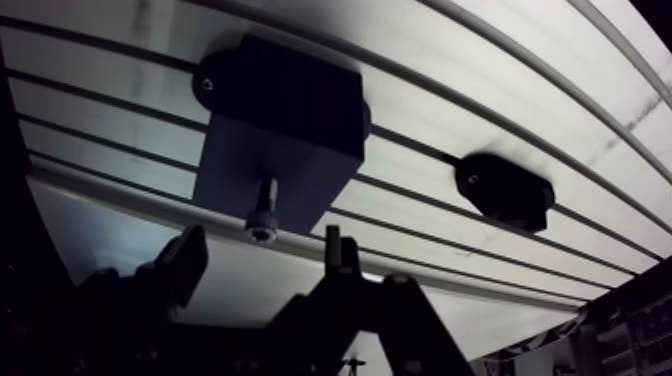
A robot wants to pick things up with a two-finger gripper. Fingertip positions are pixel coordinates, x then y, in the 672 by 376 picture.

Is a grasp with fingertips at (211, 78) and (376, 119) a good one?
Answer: Yes

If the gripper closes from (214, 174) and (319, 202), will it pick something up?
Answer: Yes

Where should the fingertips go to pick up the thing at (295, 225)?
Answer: [[188, 151], [356, 194]]

